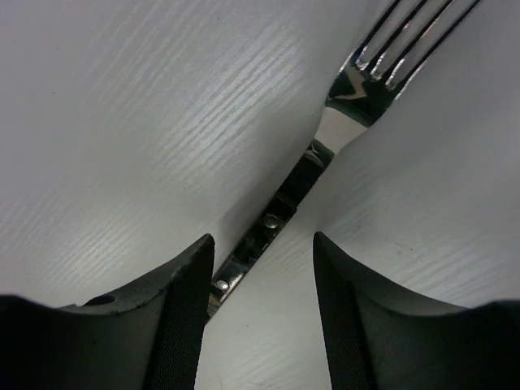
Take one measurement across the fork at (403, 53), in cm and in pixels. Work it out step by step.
Actual span: about 2.3 cm
Endpoints: (373, 27), (421, 68)
Span in pixels = sqrt((421 - 373)^2 + (68 - 27)^2) = 63 px
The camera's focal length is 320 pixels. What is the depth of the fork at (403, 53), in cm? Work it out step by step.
Depth = focal length * actual span / span in pixels = 320 * 2.3 / 63 = 11.7 cm
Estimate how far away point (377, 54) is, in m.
0.12
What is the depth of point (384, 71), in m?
0.12
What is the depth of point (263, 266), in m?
0.16
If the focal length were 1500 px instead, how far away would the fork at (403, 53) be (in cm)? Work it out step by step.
Depth = focal length * actual span / span in pixels = 1500 * 2.3 / 63 = 54.8 cm
